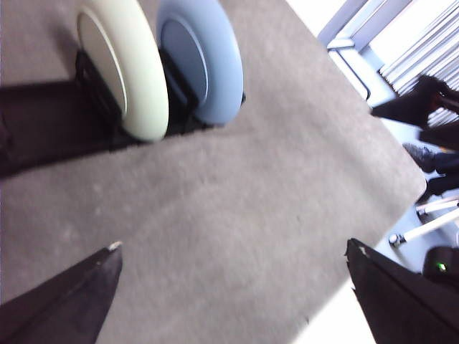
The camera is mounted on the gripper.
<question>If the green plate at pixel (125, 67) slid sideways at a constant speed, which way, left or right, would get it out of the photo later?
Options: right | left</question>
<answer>right</answer>
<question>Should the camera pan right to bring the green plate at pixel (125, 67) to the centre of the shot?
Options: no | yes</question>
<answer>no</answer>
